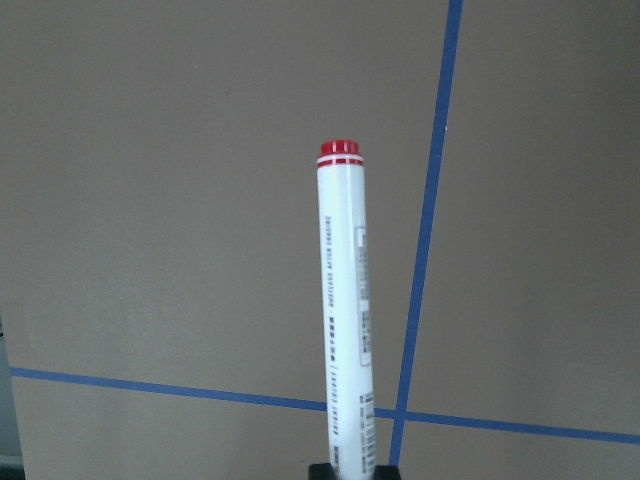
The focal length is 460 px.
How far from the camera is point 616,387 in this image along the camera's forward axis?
41.9 cm

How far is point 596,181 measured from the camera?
37.0 cm

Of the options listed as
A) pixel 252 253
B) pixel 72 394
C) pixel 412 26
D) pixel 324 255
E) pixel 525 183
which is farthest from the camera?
pixel 72 394

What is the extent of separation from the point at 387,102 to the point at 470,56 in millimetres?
70

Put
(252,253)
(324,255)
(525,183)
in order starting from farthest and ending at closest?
(252,253)
(525,183)
(324,255)

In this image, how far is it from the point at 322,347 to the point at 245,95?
0.233m

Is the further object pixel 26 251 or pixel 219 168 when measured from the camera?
pixel 26 251

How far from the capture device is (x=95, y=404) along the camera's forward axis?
0.473 metres

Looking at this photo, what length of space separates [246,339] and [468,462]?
0.249m

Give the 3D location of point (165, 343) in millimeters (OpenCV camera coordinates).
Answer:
(-148, 97, 445)

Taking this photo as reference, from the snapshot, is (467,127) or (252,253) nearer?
(467,127)

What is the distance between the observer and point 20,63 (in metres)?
0.381

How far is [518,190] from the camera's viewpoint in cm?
37.7

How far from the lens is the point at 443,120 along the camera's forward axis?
36.6 centimetres

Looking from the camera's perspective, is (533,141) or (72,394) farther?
(72,394)

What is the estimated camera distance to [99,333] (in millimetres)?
449

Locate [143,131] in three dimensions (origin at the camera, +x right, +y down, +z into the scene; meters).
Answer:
(-0.148, -0.093, 0.389)

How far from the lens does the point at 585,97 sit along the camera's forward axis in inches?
13.92

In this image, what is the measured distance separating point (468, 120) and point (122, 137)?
0.285 metres

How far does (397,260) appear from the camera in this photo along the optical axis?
403 mm

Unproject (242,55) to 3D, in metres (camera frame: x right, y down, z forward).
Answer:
(-0.061, -0.147, 0.365)

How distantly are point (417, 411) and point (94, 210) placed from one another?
35.2 cm

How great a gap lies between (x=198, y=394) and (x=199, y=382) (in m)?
0.014
